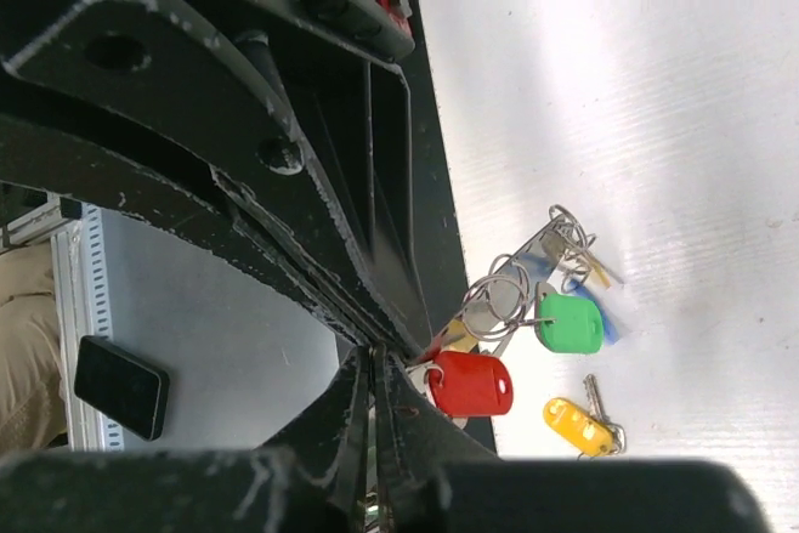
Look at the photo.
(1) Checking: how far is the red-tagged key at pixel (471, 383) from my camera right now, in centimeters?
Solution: 17.1
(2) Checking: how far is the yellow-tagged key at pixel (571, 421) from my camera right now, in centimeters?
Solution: 35.1
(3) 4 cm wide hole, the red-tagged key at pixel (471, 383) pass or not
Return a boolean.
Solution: true
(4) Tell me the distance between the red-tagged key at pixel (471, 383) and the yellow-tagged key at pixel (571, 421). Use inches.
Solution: 8.4
